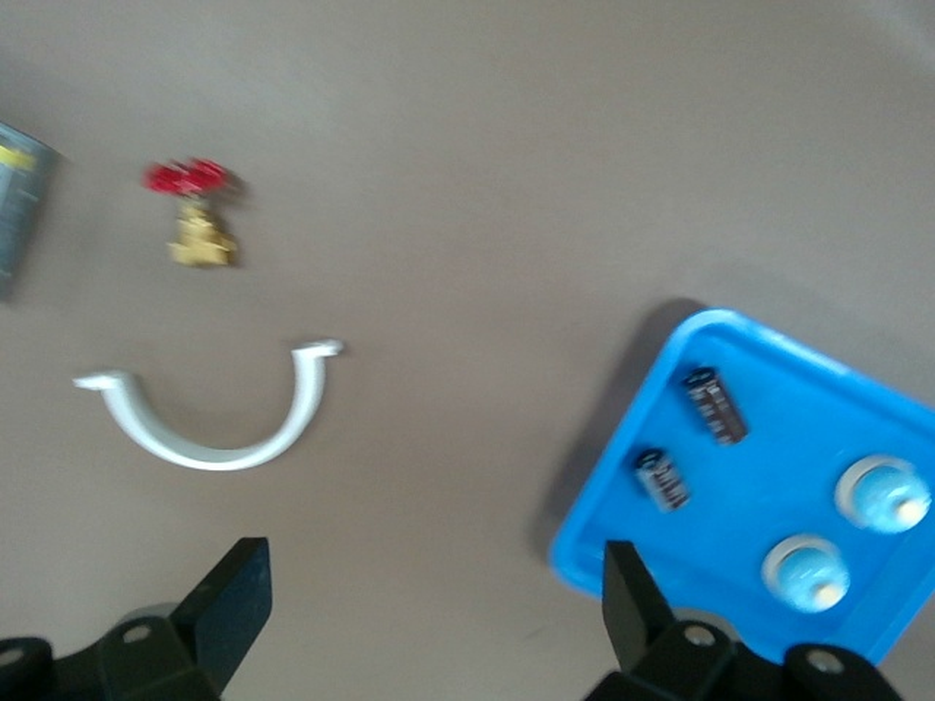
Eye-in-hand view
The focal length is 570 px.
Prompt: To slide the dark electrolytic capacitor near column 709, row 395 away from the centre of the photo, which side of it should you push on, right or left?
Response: left

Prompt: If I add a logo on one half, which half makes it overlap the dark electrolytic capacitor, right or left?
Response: right

